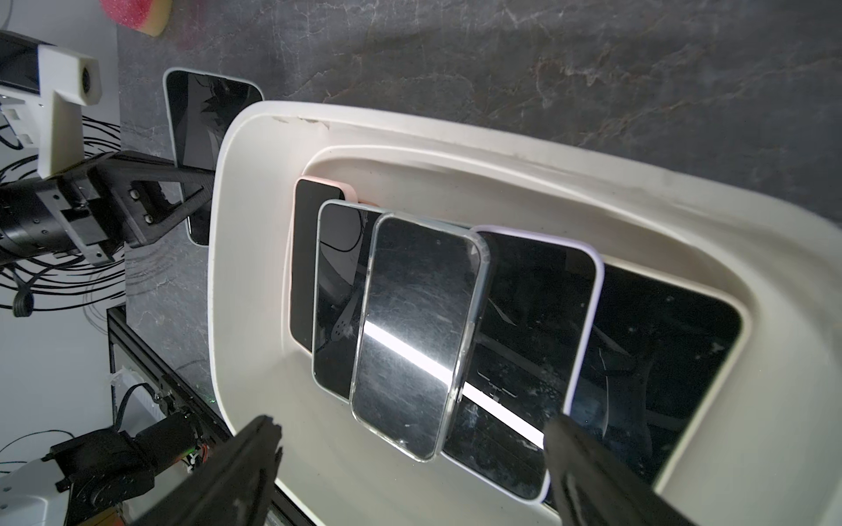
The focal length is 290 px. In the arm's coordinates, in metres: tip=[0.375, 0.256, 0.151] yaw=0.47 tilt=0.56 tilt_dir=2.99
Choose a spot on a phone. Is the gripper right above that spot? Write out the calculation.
Phone: at (206, 97)
Going straight down, the gripper lands at: (485, 331)
Gap right in the image ≈ -0.346 m
Gap up in the image ≈ 0.190 m
Image right, in the arm's axes = (cos(yaw), sin(yaw)) = (cos(0.47), sin(0.47)) = (0.892, 0.453)
Image up, in the arm's axes = (-sin(yaw), cos(yaw)) = (-0.453, 0.892)
Move = gap right * image right + gap up * image up = -0.346 * (0.892, 0.453) + 0.190 * (-0.453, 0.892) = (-0.395, 0.013) m
New position = tip + move = (0.375, 0.256) + (-0.395, 0.013) = (-0.020, 0.269) m
Length of the move = sqrt((-0.395)^2 + 0.013^2) = 0.395 m
Lined up (within 0.02 m)? 0.395 >= 0.02, so no
